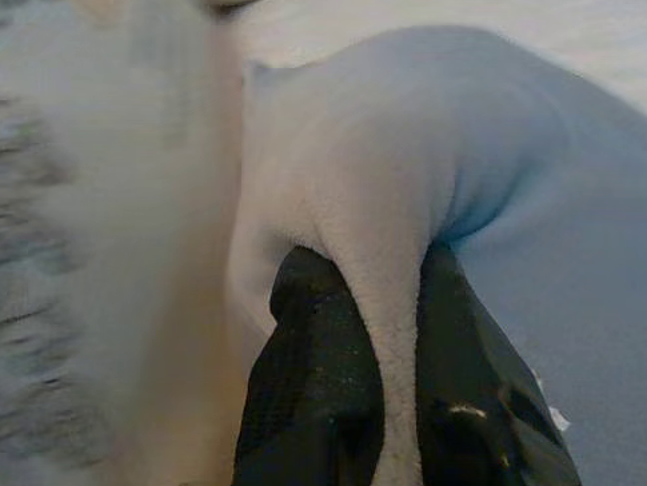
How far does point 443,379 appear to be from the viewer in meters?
0.060

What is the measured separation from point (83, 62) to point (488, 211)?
35.2 centimetres

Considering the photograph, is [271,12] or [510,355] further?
[271,12]

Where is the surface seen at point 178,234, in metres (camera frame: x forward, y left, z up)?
(0.352, 0.094, 0.006)

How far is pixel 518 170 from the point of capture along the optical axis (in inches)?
4.48

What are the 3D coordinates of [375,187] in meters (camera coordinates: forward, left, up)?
(0.079, -0.008, 0.008)

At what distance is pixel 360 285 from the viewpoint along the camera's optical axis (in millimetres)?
69

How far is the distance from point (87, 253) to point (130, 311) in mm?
35

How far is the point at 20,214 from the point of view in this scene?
0.238 meters

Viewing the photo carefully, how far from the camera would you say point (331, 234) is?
74mm

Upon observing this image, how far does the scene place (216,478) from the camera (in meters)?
0.268

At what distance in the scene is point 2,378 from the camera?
0.620 ft

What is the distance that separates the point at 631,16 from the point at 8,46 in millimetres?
544

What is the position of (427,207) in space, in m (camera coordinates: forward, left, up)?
(0.085, -0.016, 0.005)

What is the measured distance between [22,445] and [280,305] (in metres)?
0.158

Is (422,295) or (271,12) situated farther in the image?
(271,12)

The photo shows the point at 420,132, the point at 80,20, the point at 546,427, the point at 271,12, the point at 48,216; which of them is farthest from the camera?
the point at 271,12

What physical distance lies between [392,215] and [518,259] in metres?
0.047

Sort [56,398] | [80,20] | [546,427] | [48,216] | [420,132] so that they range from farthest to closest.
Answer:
[80,20], [48,216], [56,398], [420,132], [546,427]

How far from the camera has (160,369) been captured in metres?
0.269

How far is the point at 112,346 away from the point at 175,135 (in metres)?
0.233

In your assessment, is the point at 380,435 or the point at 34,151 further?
the point at 34,151

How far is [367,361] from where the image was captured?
64 mm
